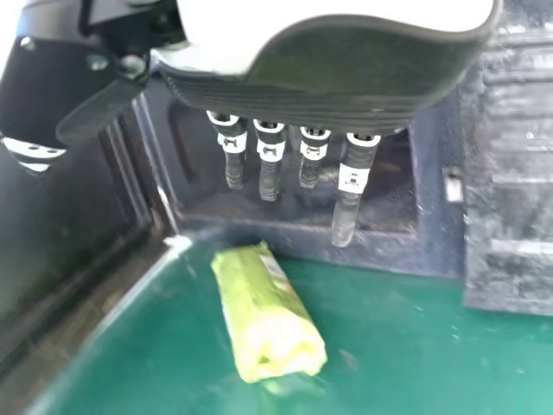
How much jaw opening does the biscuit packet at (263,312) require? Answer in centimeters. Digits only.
5.4
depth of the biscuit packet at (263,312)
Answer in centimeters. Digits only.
18.5
